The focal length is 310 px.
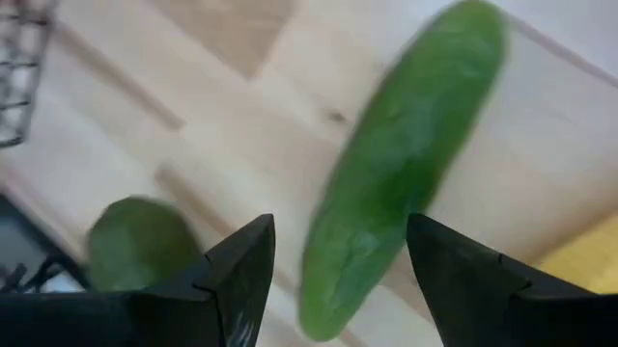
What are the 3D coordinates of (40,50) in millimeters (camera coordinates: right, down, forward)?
(-189, -87, 215)

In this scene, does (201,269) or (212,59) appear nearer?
(201,269)

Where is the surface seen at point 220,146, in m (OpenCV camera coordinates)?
(-0.054, -0.018, 0.184)

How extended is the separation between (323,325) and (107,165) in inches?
7.06

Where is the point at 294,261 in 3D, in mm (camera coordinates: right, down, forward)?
(-10, 50, 182)

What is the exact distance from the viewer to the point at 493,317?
0.206 feet

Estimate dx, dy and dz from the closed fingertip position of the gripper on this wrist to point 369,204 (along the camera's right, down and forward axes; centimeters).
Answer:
(1.3, -0.7, 1.8)

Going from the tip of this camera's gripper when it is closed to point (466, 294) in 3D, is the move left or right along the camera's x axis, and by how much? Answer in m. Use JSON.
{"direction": "right", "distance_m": 0.025}

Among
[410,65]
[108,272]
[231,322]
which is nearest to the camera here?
[231,322]

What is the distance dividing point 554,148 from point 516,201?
1.09 inches

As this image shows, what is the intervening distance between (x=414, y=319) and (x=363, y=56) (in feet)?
0.456

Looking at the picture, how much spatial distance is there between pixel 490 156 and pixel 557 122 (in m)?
0.029

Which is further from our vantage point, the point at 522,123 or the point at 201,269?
the point at 522,123

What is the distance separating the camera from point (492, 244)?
5.84 inches

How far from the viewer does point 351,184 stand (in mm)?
130

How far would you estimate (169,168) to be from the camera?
198mm

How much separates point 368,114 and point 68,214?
0.239m

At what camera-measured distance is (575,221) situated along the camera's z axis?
0.137 m

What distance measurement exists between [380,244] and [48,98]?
0.249 m

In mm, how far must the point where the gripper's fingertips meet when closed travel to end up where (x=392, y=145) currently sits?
39

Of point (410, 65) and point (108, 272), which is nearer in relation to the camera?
point (410, 65)

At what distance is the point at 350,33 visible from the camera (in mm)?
152

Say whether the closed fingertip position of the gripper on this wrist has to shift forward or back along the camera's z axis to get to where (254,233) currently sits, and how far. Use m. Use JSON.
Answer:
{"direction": "back", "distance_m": 0.022}

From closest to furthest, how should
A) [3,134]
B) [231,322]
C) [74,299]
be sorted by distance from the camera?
[74,299]
[231,322]
[3,134]

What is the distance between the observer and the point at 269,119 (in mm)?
172

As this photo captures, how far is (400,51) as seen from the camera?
14.7 centimetres

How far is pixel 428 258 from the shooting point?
3.54 inches
